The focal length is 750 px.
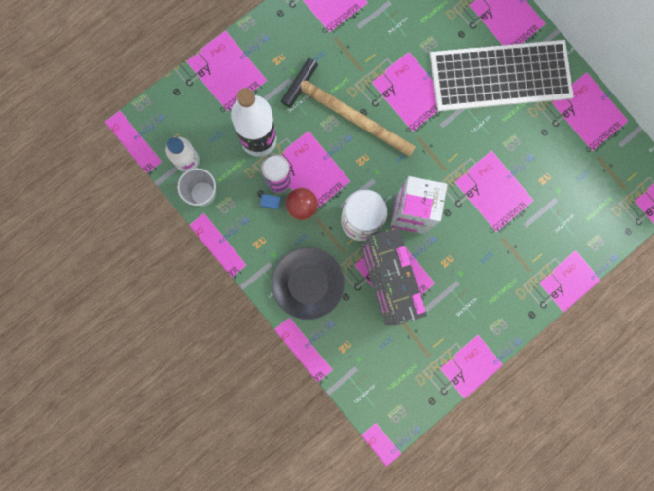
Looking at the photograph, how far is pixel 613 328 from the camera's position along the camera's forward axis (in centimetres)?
251.2

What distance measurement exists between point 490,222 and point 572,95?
0.332 meters

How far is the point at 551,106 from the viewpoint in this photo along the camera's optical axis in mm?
1616

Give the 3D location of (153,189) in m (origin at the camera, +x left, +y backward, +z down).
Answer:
(0.578, -2.536, -0.187)

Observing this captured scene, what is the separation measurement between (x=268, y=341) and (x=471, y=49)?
125.7 cm

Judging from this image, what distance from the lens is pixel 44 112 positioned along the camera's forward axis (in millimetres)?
2556

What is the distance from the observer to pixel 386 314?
1.448m

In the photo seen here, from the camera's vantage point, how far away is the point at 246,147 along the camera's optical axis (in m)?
1.538

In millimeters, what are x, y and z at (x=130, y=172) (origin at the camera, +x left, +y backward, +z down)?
(653, -2540, -242)

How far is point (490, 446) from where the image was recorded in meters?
2.466

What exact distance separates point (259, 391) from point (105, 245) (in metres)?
0.696

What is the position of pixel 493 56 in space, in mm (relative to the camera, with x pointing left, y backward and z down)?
(-362, -1607, -411)

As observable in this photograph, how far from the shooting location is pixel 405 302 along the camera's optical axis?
1356 mm

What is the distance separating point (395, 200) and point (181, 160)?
448mm

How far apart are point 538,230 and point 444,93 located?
358 mm

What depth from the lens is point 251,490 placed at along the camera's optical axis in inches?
96.09

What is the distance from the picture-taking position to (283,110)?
1605mm

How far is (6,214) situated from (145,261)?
18.78 inches
